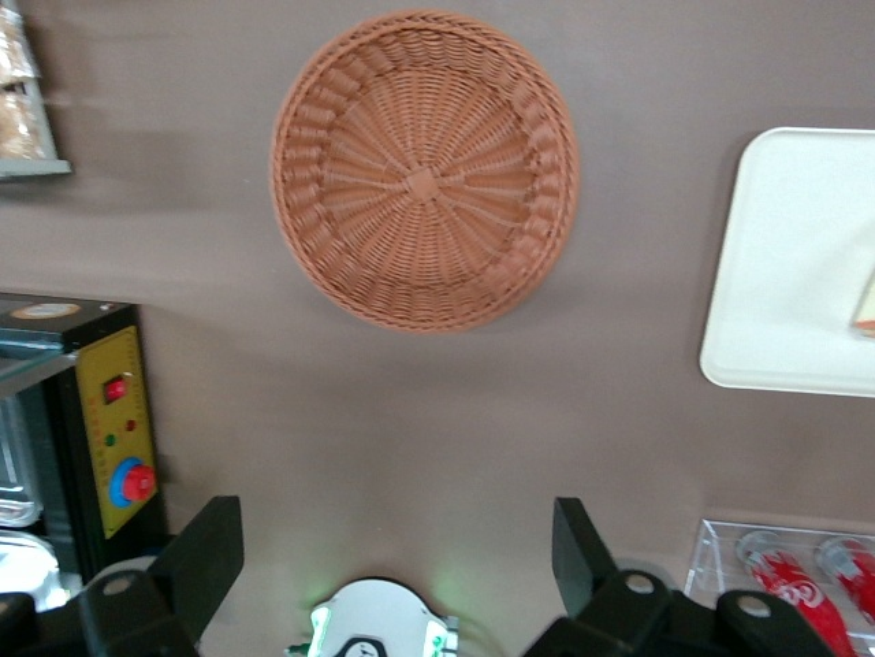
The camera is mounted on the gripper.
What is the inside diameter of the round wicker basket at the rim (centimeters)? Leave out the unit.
27

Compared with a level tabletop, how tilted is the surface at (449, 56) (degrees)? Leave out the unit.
59

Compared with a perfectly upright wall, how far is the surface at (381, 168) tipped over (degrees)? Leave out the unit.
88

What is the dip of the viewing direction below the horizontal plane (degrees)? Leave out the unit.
71

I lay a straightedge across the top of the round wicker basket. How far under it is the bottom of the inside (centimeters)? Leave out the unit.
5

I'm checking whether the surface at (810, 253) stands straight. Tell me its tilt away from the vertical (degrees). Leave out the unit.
90

